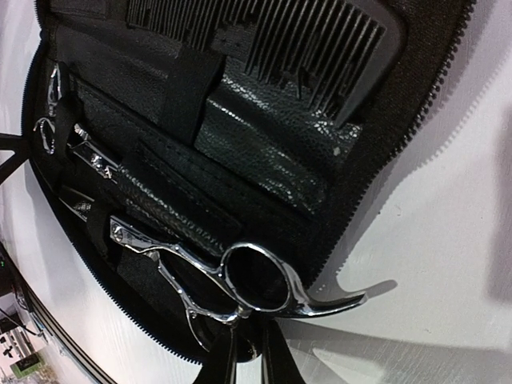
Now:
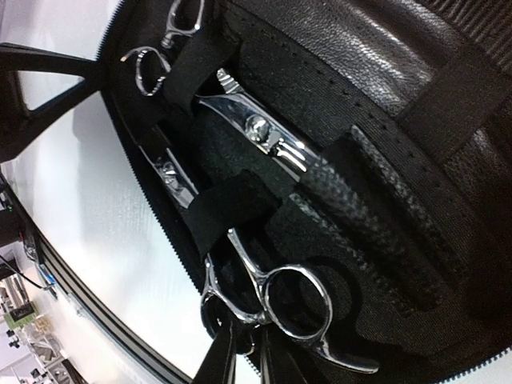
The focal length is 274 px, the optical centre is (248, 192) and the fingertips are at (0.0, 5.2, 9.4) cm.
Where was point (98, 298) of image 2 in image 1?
[71, 338]
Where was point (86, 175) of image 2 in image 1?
[39, 226]
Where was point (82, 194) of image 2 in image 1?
[41, 242]
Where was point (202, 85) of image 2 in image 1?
[68, 139]
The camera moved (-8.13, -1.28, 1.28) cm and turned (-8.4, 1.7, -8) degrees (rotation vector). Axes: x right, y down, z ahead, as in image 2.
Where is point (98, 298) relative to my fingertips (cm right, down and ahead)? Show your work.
In image 1: (71, 338)
Lens distortion: too large to triangulate
Depth by eye ≈ 25.3 cm
Right of the camera ≈ -16.5 cm
Down from the camera ≈ 11.6 cm
Offset = (right, down, depth) − fingertips = (-16.5, 11.6, 25.3) − (0.0, 5.2, 9.4) = (-16.5, 6.4, 15.9) cm
If I closed now, would that point be between the fingertips? no
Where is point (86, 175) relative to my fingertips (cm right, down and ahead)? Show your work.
In image 1: (39, 226)
Lens distortion: too large to triangulate
Depth by eye ≈ 19.6 cm
Right of the camera ≈ -13.2 cm
Down from the camera ≈ -1.4 cm
Offset = (right, down, depth) − fingertips = (-13.2, -1.4, 19.6) − (0.0, 5.2, 9.4) = (-13.2, -6.6, 10.2) cm
If I closed now, would that point be between the fingertips? no
